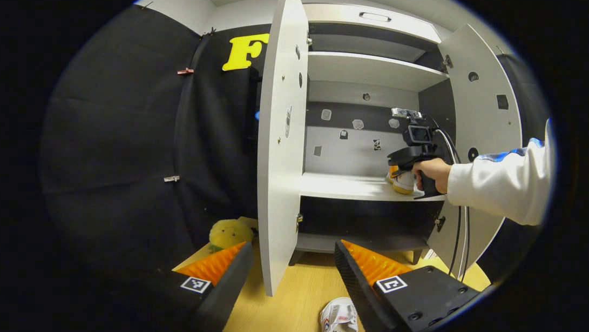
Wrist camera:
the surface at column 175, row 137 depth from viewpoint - 79.8cm
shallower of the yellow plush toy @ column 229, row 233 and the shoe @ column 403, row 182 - the shoe
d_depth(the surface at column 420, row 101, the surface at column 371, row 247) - 11.3cm
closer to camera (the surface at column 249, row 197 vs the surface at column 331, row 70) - the surface at column 331, row 70
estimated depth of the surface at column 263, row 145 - 19.8cm
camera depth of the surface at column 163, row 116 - 69.3cm
